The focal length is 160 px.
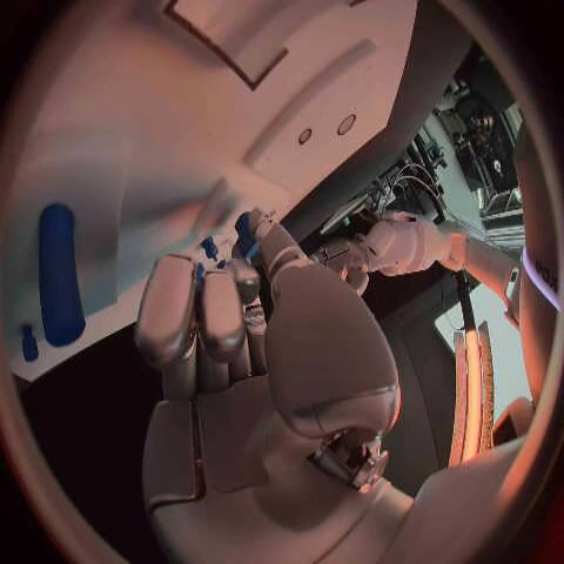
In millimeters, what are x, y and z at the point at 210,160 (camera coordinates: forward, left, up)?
(79, 40, 58)

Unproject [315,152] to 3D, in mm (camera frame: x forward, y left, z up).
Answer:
(131, -36, 99)

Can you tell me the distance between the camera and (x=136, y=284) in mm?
118

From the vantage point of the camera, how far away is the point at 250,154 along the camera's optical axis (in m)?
0.096

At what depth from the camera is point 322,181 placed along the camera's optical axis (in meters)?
0.219

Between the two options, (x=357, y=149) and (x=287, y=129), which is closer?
(x=287, y=129)

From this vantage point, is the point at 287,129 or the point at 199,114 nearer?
the point at 199,114

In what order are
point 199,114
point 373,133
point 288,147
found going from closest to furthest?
point 199,114 < point 288,147 < point 373,133

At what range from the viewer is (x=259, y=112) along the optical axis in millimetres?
70

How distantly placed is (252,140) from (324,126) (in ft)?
0.205

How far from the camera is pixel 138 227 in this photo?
0.073 metres

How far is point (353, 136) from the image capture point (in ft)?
0.459

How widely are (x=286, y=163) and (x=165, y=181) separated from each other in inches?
3.77

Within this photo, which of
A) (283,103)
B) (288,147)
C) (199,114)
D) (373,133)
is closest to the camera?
(199,114)

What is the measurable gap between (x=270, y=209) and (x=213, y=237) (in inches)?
3.01

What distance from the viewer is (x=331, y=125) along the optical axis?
0.340 feet

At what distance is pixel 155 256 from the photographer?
0.111 meters

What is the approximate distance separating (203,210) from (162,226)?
0.034 m

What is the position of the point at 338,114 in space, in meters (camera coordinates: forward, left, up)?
(0.094, -0.049, 0.106)

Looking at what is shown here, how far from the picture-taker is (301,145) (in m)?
0.110

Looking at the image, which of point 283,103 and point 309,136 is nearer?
point 283,103

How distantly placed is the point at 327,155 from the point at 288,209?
0.319ft
